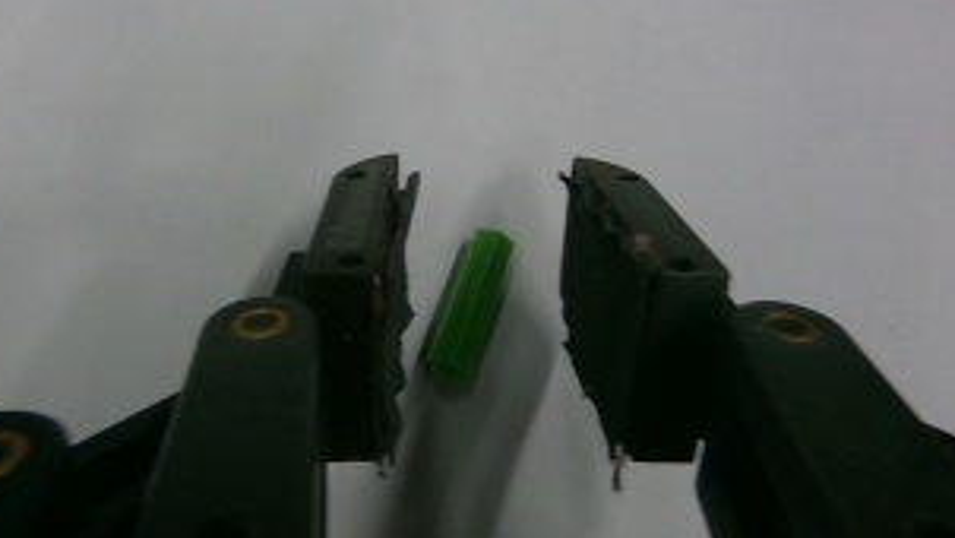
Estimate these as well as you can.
the small green plug camera distance:
0.11 m
length of the small green plug:
0.03 m
